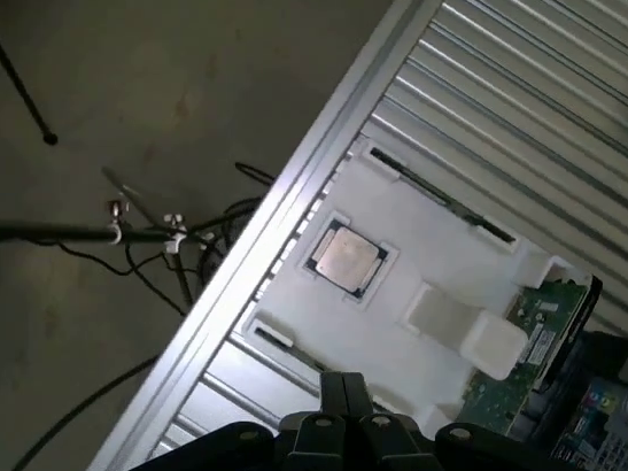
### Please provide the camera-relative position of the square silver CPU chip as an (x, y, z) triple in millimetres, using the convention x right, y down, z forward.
30, 32, 356

